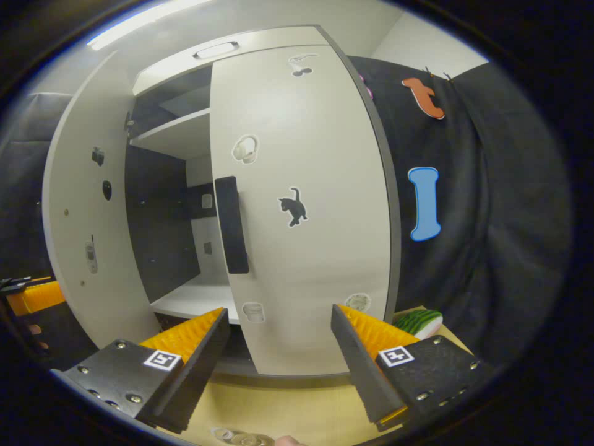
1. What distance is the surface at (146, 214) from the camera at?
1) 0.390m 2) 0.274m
1
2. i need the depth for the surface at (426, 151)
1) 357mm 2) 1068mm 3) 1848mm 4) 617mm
4
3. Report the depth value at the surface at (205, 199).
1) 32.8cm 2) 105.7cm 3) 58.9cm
3
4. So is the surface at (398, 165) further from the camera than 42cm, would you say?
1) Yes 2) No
1
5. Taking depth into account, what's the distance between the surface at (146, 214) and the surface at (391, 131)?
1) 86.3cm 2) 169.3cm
1
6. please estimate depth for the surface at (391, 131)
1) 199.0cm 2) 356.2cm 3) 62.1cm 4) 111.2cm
3
